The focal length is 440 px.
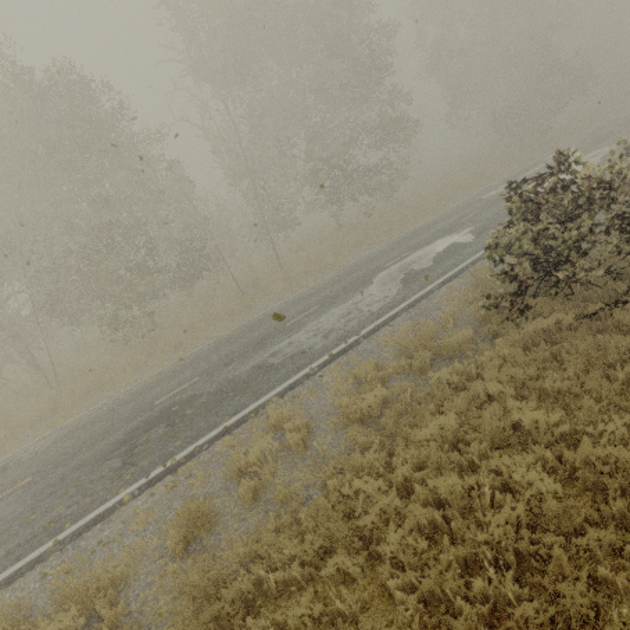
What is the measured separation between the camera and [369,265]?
18786mm

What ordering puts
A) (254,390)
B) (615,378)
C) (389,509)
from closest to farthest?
1. (389,509)
2. (615,378)
3. (254,390)

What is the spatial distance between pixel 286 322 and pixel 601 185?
955 centimetres

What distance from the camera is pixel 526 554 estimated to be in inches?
183

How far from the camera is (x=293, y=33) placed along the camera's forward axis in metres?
25.6

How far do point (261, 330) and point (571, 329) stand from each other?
31.2ft

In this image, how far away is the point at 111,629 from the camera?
18.2 feet

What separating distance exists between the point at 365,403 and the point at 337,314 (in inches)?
252

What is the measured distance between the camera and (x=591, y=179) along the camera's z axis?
835 cm

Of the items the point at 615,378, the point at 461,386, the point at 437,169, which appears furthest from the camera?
the point at 437,169

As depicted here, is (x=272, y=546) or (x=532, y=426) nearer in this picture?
(x=272, y=546)

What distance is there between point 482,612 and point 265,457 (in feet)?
15.8

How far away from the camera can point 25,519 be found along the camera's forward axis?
876 cm

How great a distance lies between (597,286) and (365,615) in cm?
755

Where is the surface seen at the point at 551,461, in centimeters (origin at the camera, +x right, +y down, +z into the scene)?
(308, 193, 576)

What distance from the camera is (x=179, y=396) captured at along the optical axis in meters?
12.3

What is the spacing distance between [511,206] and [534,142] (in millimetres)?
34303

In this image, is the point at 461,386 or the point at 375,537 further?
the point at 461,386

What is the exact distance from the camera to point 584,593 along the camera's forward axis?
4030mm

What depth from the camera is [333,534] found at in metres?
5.50

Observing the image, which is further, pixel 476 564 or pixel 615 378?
pixel 615 378

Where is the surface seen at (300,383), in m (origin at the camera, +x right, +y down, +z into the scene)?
(-0.37, 1.72, 10.77)

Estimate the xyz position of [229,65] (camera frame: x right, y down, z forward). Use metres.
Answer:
(-4.55, -12.97, 24.59)
